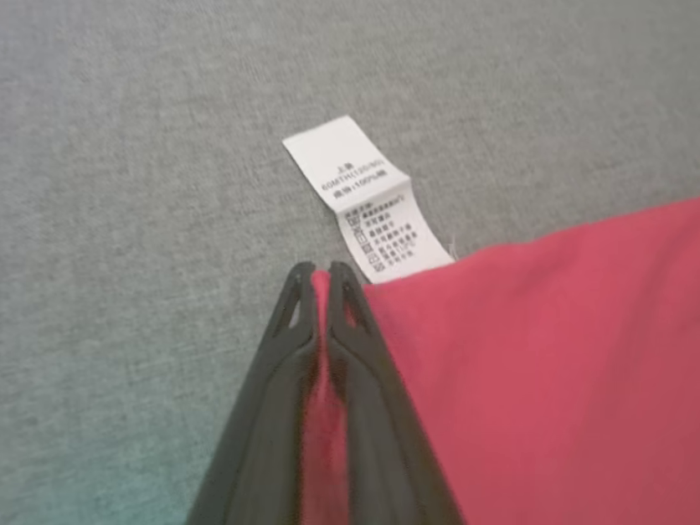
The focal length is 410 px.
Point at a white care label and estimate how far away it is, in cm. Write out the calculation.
Position in the image: (370, 203)
Edges: (324, 124), (413, 271)
Size in pixels = sqrt((413 - 324)^2 + (271 - 124)^2) = 172 px
True size: about 5.8 cm
Distance = focal length * true size / size in pixels = 410 * 5.8 / 172 = 13.8 cm
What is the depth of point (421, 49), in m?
0.16
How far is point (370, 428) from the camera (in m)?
0.06
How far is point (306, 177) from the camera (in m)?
0.13
